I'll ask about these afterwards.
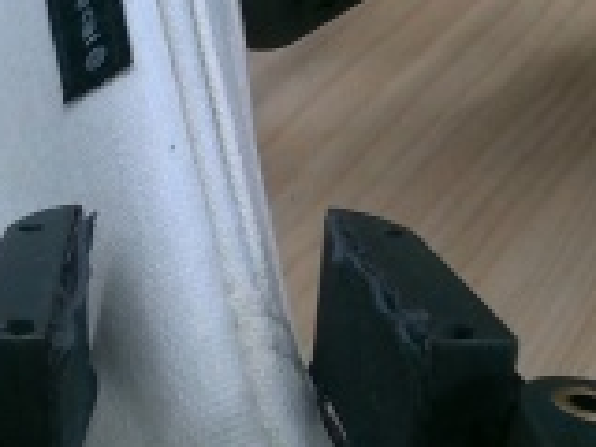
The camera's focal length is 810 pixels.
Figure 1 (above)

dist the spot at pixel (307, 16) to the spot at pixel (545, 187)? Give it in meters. 0.097m
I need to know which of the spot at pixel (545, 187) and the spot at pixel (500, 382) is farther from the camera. the spot at pixel (545, 187)
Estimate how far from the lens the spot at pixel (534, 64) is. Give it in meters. 0.270m
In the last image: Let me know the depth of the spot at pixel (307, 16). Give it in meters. 0.177m
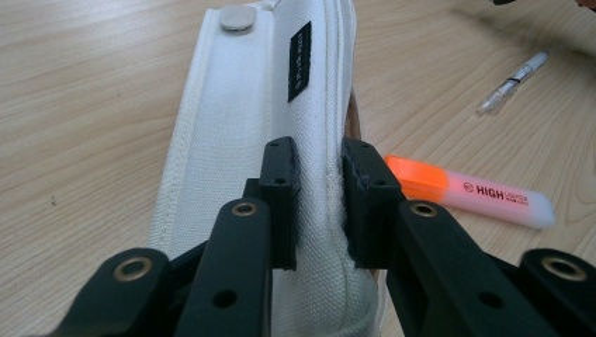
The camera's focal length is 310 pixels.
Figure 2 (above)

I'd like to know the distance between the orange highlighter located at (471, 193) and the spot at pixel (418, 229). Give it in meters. 0.158m
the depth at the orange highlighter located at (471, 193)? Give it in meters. 0.200m
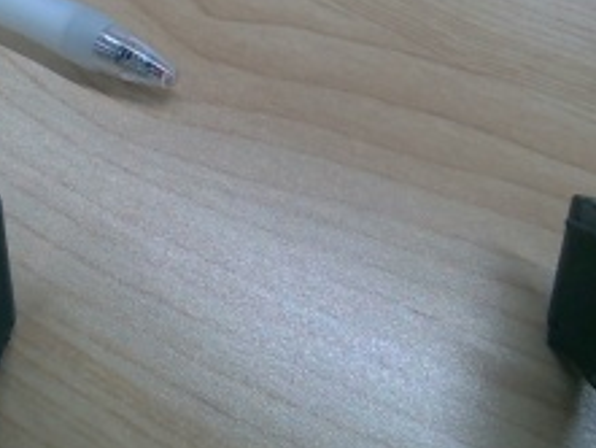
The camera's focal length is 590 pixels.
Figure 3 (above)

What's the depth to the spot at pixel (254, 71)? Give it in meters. 0.120m
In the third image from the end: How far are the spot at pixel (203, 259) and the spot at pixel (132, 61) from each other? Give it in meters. 0.040m
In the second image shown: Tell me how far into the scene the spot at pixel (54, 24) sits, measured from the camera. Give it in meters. 0.220m
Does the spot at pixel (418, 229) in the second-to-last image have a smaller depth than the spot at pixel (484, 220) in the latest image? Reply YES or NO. YES
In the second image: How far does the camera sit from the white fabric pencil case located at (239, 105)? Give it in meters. 0.198m
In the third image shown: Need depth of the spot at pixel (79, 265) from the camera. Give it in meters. 0.100m
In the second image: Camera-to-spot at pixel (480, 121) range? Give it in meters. 0.256m
